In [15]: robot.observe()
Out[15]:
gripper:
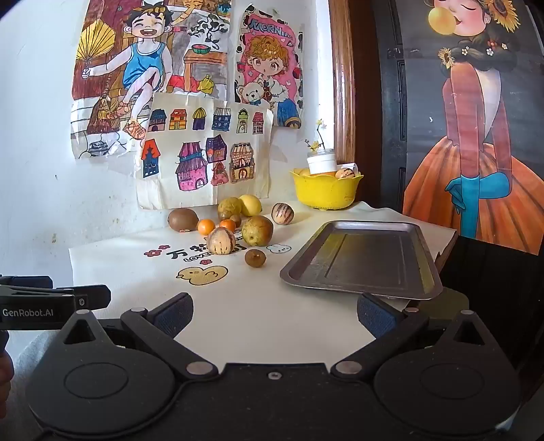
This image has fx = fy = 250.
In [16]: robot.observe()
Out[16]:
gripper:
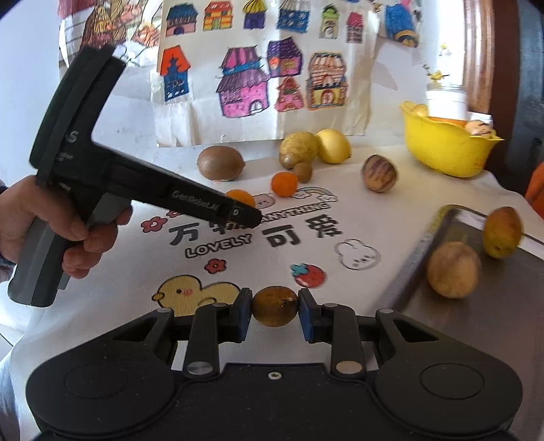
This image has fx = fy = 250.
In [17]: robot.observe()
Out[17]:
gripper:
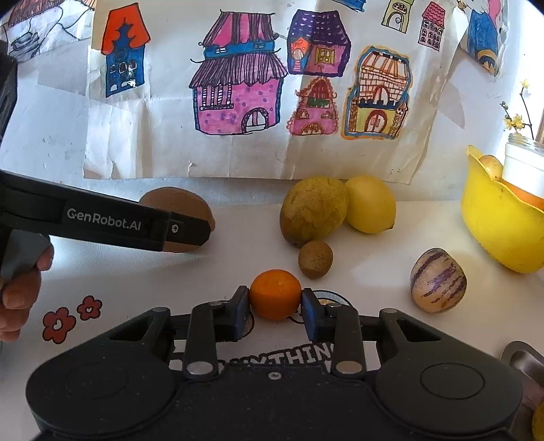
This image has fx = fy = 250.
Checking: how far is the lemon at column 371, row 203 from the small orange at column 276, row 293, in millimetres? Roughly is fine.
136 millimeters
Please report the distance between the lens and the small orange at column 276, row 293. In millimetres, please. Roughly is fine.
132 millimeters
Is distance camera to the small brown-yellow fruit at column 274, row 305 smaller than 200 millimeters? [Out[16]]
yes
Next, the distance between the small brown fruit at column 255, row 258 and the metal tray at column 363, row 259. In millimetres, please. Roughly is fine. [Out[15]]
165 millimeters
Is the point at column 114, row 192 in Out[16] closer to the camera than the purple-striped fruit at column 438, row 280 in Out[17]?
yes
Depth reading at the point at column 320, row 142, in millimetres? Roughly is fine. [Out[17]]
224 millimeters
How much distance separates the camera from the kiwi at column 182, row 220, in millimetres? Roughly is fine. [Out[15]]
486 millimeters
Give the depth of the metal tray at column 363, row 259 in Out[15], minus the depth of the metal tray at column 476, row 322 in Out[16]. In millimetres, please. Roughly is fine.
225 millimeters
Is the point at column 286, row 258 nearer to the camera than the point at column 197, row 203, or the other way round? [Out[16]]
the point at column 197, row 203
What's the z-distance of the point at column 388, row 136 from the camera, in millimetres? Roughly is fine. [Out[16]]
461 millimeters
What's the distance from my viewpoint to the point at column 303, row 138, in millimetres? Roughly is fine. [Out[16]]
343 millimeters
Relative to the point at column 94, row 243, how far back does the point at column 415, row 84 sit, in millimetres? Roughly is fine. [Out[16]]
260 millimeters
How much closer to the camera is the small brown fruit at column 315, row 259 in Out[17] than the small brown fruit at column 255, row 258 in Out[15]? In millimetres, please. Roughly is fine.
169 millimeters
